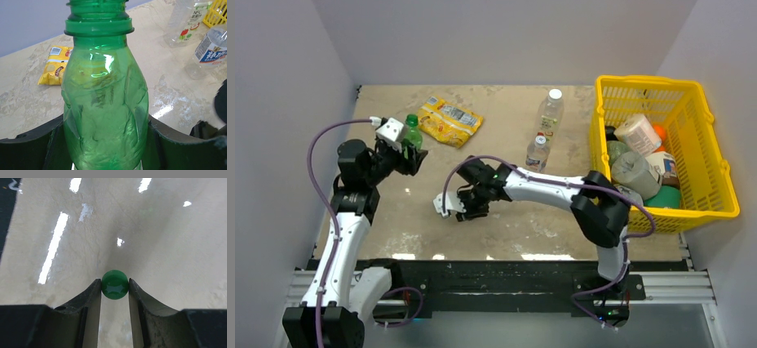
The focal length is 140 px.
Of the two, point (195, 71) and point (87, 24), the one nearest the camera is point (87, 24).
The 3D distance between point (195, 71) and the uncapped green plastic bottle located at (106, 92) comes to 16.9 in.
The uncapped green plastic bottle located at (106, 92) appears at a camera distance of 2.9 in.
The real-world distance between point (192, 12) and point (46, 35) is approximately 20.0 in.
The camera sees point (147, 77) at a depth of 17.6 in.
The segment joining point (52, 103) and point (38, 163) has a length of 14.8 in.
